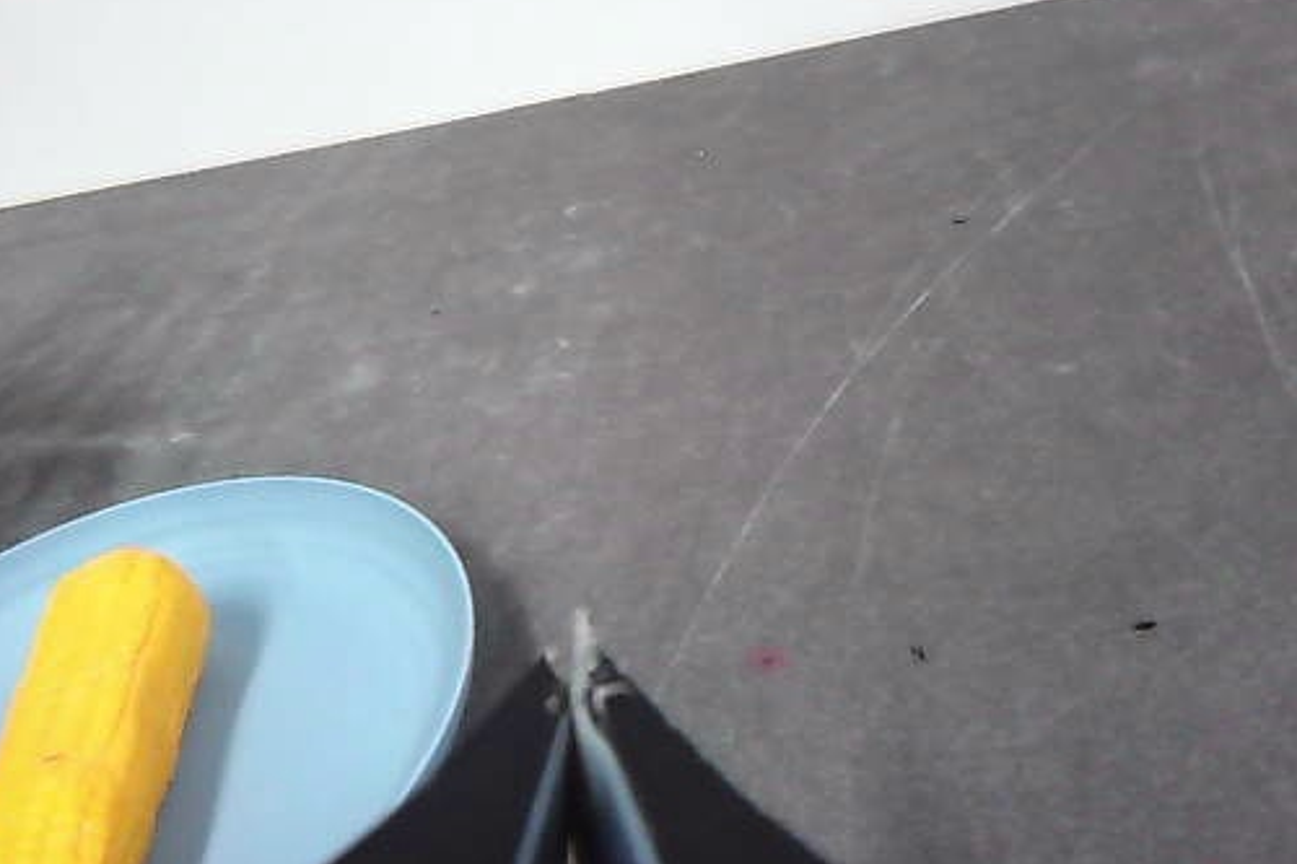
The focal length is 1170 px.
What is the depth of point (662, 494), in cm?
36.6
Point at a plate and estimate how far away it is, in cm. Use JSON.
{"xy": [338, 696], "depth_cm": 31.4}
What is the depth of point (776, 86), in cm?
66.8
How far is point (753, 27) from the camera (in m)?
0.721
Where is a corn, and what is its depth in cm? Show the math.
Position in the image: (86, 732)
Edges: (7, 721), (172, 773)
Span in pixels = sqrt((172 - 7)**2 + (773 - 721)**2) = 173 px
Real span ~ 4.0 cm
Distance = focal length * real span / span in pixels = 1170 * 4.0 / 173 = 27.1 cm
